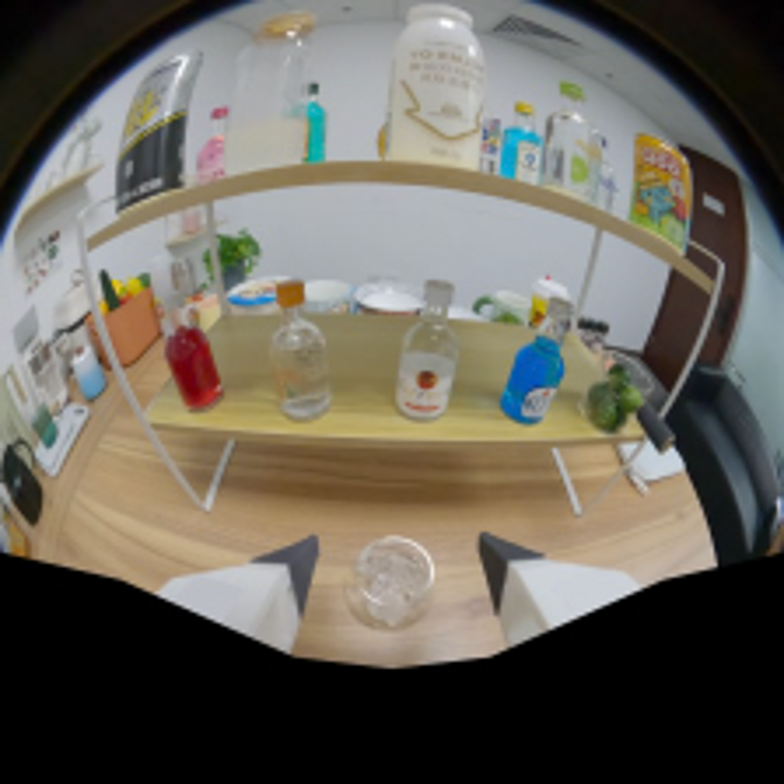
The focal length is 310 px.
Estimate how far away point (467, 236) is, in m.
1.759
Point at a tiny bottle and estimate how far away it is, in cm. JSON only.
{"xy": [428, 358], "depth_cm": 19.0}
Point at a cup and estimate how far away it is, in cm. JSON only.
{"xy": [502, 306], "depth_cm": 61.0}
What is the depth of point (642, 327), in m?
2.112
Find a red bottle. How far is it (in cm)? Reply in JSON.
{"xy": [190, 355], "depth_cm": 18.8}
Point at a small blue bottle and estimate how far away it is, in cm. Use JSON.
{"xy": [537, 372], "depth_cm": 20.0}
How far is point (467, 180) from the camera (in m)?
0.106
